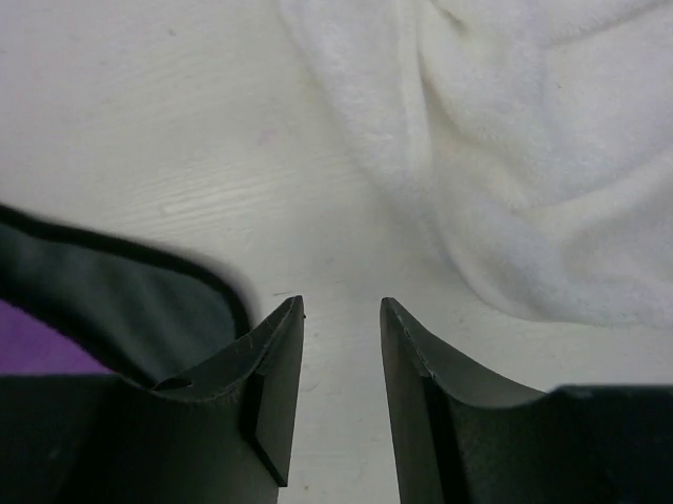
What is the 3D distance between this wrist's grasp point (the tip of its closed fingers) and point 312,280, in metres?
0.078

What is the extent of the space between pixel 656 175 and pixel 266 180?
0.612ft

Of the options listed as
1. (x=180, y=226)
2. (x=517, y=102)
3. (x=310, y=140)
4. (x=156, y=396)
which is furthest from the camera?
(x=180, y=226)

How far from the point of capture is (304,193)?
21.8 cm

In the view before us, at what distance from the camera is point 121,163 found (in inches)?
9.22

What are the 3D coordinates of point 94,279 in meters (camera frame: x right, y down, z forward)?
(-0.153, 0.013, 0.250)

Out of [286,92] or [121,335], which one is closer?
[286,92]

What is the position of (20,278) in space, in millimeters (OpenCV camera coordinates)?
(-205, 13, 259)

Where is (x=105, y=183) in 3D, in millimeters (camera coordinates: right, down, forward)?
(-139, -44, 238)

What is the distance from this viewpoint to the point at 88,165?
9.39 inches

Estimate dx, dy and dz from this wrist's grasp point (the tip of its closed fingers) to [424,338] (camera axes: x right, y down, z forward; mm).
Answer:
(21, 2, -46)

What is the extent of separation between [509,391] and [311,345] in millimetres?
171

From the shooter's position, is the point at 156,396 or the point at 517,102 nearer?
the point at 156,396

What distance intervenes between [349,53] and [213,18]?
74 mm

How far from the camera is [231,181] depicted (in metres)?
0.224

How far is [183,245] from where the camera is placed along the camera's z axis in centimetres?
23.6

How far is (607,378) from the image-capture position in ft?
0.677

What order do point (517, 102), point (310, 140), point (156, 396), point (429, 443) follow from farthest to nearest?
point (310, 140) > point (517, 102) > point (429, 443) > point (156, 396)

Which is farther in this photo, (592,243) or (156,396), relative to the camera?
(592,243)

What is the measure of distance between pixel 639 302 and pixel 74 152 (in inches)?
12.38

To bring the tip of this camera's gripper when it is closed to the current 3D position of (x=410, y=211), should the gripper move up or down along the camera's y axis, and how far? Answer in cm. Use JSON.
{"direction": "up", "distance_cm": 4.2}

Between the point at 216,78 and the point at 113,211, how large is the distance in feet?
0.326

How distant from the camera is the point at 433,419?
62mm

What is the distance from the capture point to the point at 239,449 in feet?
0.208

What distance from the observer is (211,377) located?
0.258 ft

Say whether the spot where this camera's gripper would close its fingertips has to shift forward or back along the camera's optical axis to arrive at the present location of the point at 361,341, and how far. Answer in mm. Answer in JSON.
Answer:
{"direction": "forward", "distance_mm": 78}

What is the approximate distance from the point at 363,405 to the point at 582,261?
13.7 centimetres
